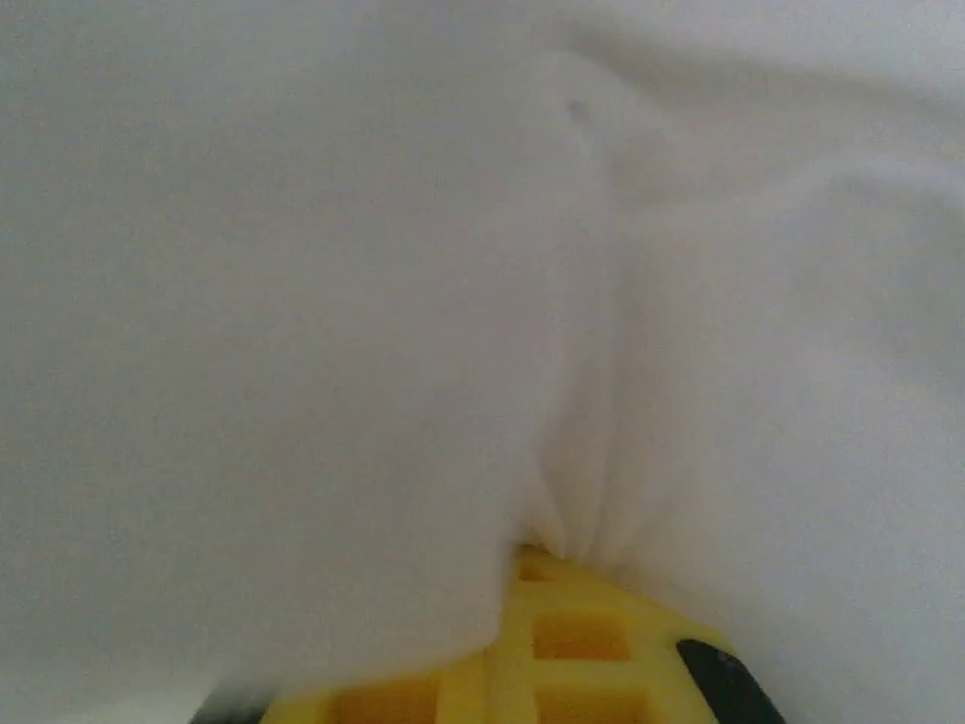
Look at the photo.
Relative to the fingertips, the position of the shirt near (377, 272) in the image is higher.
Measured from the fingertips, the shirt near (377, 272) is 2 inches away.
